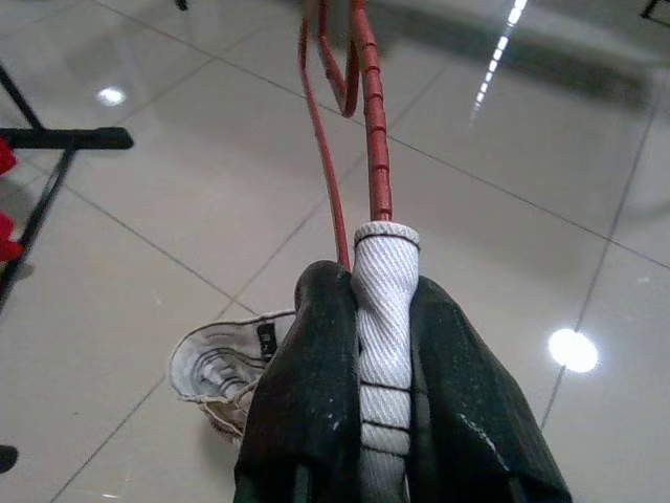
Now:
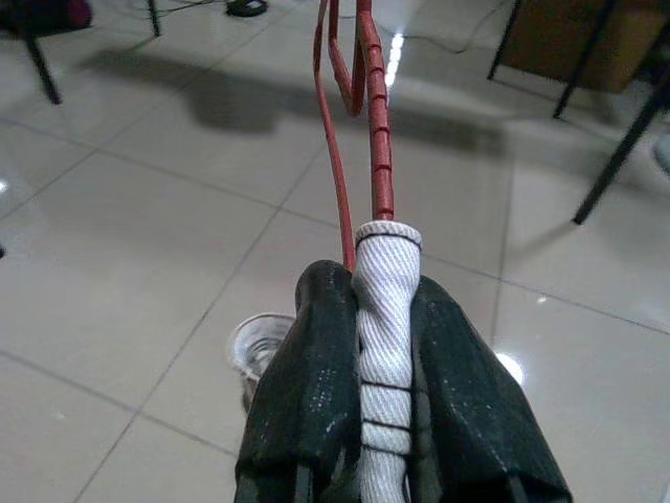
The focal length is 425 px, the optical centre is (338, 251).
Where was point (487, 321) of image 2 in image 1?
[585, 280]
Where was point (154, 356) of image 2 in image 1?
[252, 256]
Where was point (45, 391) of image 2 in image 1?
[160, 269]
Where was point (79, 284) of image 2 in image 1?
[192, 181]
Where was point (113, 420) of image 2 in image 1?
[213, 304]
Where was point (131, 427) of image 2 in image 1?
[228, 312]
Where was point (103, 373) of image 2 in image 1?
[207, 262]
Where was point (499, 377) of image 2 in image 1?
on the gripper
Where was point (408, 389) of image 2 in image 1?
on the gripper
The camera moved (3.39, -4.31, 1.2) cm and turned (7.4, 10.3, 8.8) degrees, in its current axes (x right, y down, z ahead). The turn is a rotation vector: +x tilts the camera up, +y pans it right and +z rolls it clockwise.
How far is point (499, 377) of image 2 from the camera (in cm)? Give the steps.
Same point in image 1: it moves with the camera, so can't triangulate
Estimated depth ≈ 6.3 cm
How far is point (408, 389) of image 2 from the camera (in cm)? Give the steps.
Same point in image 1: it moves with the camera, so can't triangulate
Estimated depth ≈ 6.8 cm
